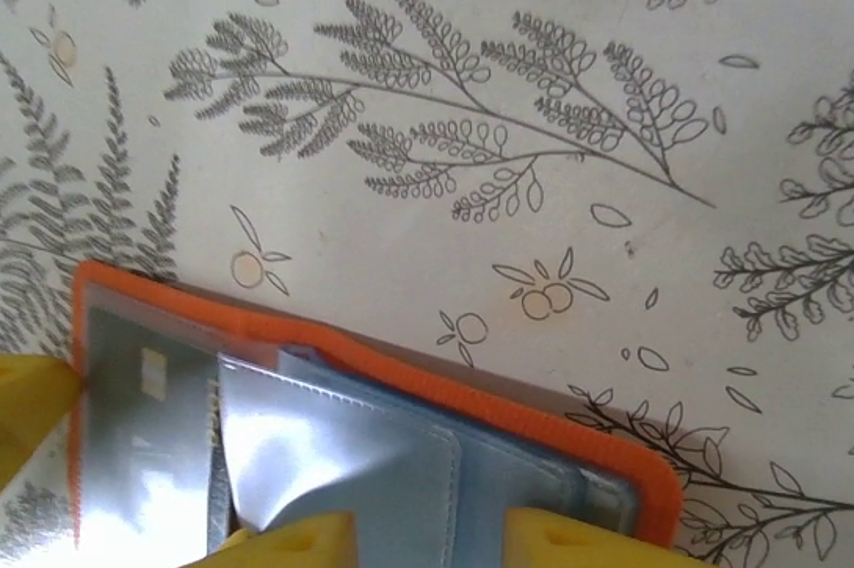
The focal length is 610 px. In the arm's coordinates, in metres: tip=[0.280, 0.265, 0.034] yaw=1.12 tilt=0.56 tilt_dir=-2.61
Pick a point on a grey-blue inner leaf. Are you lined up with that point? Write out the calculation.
Grey-blue inner leaf: pixel (387, 448)
Going straight down, the gripper lands at: (461, 507)
Error right in the image ≈ -0.014 m
Error up in the image ≈ 0.009 m
Image right, in the arm's axes = (cos(yaw), sin(yaw)) = (cos(1.12), sin(1.12)) = (0.436, 0.900)
Image up, in the arm's axes = (-sin(yaw), cos(yaw)) = (-0.900, 0.436)
Move = error right × image right + error up × image up = -0.014 × (0.436, 0.900) + 0.009 × (-0.900, 0.436) = (-0.014, -0.009) m
New position = tip + move = (0.280, 0.265) + (-0.014, -0.009) = (0.266, 0.256) m
Distance to move = √((-0.014)² + (-0.009)²) = 0.017 m
Lined up (within 0.02 m)? 0.017 < 0.02, so yes
